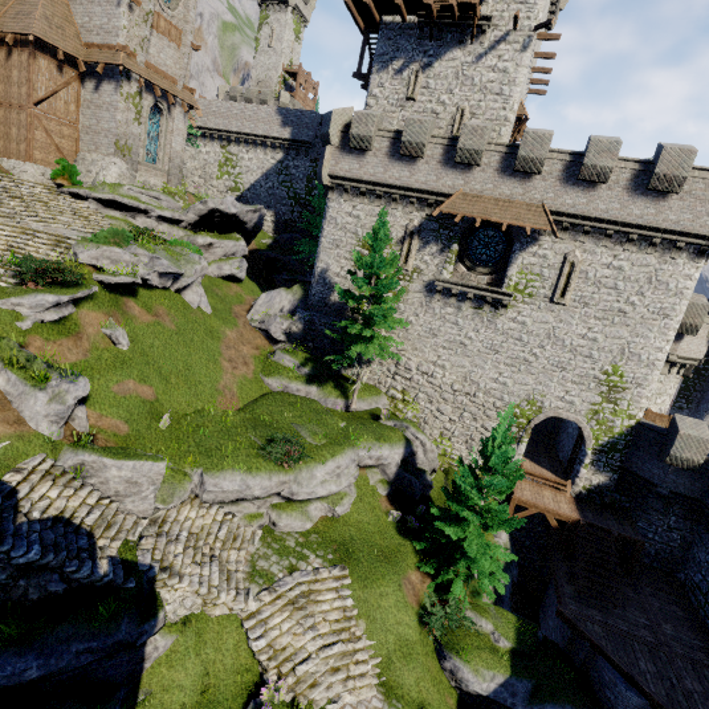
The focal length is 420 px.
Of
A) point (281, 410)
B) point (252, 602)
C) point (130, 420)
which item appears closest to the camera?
point (252, 602)

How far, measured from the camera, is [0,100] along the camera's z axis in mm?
24112

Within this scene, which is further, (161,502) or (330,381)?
(330,381)

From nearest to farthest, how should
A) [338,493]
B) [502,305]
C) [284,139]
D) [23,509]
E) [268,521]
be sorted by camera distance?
[23,509], [268,521], [338,493], [502,305], [284,139]

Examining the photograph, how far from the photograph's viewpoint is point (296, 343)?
86.8ft

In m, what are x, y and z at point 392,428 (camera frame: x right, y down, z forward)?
(1.95, 3.82, 21.83)

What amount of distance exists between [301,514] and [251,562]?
2917mm

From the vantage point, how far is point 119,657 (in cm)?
1118

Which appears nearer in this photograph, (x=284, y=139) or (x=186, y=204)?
(x=186, y=204)

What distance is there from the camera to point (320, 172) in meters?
25.0

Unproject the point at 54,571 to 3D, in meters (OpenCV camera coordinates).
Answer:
(-7.46, 5.41, 10.36)

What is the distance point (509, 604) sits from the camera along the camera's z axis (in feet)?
69.5

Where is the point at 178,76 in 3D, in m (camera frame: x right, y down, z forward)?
(-12.05, -18.97, 28.67)

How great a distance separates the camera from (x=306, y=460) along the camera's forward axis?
1768 centimetres

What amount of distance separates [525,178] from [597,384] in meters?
11.3

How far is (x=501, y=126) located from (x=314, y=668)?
29.7 metres

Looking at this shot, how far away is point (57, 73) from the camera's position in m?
24.4

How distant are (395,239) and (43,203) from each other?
19.2 m

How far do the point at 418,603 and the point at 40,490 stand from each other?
13.7 m

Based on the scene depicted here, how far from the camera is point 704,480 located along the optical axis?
20.7 metres

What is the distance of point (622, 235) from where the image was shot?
21.2 m

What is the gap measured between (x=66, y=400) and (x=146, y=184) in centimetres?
1898

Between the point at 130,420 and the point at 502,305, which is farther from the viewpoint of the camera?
the point at 502,305
